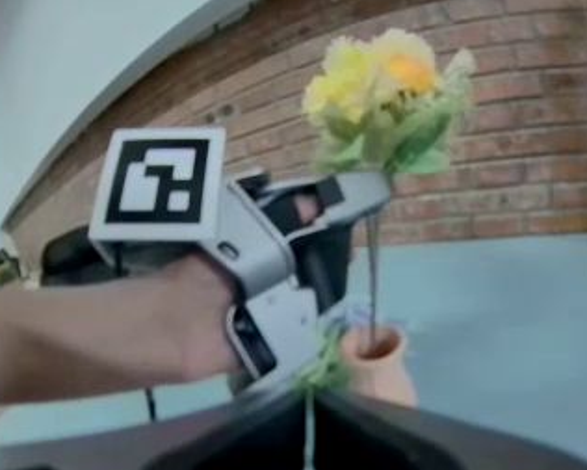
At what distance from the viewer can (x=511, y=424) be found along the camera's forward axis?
0.191 meters

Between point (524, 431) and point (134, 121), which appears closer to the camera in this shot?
point (524, 431)

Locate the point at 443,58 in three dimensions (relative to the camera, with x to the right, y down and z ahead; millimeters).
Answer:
(302, -369, 480)

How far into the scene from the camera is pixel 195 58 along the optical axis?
74.4cm

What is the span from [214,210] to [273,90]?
2.144 feet

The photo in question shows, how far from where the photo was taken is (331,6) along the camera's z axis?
0.539 m

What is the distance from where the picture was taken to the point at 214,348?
14.6 centimetres

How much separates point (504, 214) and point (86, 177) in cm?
171.8

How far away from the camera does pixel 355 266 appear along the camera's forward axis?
2.031 ft

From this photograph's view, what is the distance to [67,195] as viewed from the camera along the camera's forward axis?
144.9 cm

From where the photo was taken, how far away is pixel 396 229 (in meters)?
0.653

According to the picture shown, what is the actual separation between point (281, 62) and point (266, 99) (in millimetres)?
101

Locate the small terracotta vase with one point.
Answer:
(379, 359)

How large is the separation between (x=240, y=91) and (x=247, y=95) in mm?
28

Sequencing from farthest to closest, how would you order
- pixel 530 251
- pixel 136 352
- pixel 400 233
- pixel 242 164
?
pixel 242 164 → pixel 400 233 → pixel 530 251 → pixel 136 352

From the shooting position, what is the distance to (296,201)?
16.7cm

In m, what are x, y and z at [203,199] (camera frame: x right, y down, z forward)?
(-0.044, -0.017, 0.133)

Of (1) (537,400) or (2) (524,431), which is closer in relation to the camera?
(2) (524,431)
